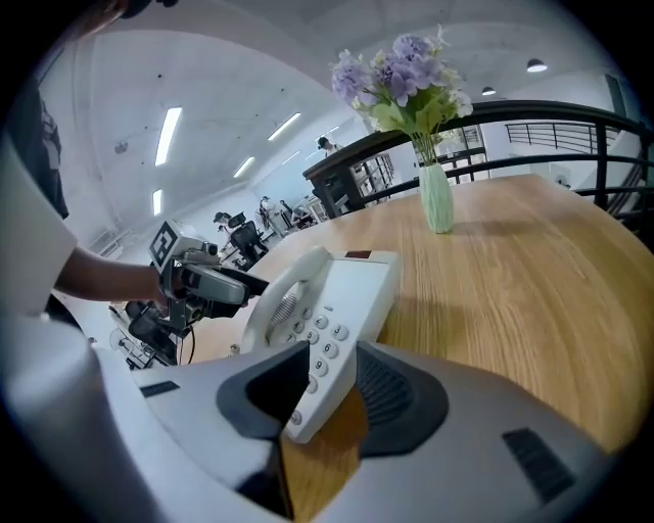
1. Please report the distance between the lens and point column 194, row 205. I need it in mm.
Approximately 3799 mm.
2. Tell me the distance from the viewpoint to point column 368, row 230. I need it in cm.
Approximately 42.2 cm.
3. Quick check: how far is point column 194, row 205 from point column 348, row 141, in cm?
Approximately 520.6 cm.
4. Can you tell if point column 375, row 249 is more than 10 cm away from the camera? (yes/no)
Yes.
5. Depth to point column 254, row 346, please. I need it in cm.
Approximately 15.5 cm.
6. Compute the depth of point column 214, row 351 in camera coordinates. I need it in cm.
Approximately 29.0 cm.
